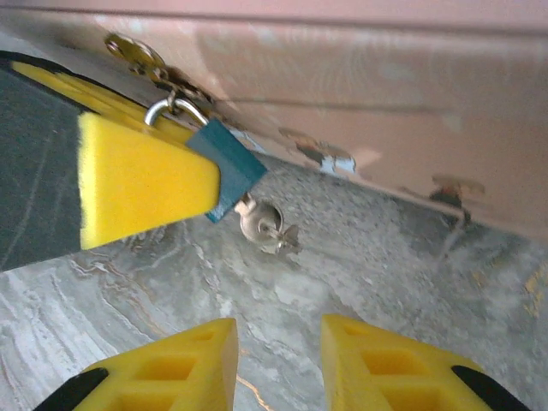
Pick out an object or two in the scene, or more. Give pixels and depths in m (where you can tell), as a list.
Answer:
- small teal padlock (228, 169): 0.103 m
- silver key (262, 223)

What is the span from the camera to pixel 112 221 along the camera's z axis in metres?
0.087

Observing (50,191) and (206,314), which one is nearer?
(50,191)

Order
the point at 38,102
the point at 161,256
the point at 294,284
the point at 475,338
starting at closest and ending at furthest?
the point at 38,102, the point at 475,338, the point at 294,284, the point at 161,256

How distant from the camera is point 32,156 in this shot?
0.081 m

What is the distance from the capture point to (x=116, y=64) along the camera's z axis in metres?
0.108

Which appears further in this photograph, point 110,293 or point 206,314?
point 110,293

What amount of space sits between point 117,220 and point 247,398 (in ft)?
0.344

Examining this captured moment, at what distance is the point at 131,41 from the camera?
0.086m

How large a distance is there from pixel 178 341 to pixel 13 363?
190 millimetres

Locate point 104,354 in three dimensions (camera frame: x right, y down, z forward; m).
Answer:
(-0.091, 0.080, 0.177)

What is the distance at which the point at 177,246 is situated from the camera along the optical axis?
17.9cm

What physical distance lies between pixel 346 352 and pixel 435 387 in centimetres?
1.8

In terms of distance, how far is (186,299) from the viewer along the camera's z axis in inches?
6.65

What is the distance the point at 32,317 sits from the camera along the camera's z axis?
20.1 centimetres

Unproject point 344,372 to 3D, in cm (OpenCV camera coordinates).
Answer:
(1.3, 3.2, 6.4)

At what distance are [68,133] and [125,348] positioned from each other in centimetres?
13.5

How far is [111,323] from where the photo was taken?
0.181 m
